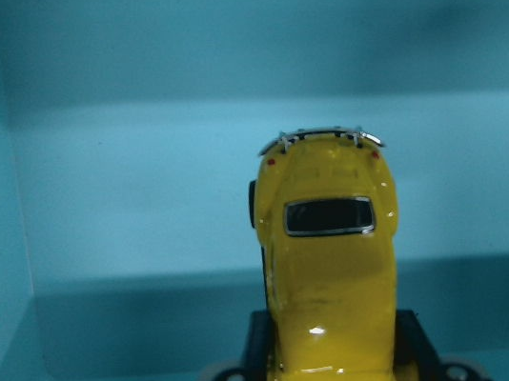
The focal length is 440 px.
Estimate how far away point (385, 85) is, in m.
0.252
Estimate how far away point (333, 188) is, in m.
0.141
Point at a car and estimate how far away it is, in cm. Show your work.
Position in the image: (323, 206)
Opposite edges: (263, 268), (394, 265)
Apparent size = √((394 − 263)² + (268 − 265)²) = 131 px
True size ≈ 4.3 cm
Depth = focal length × true size ÷ apparent size = 440 × 4.3 ÷ 131 = 14.4 cm
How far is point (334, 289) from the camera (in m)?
0.133
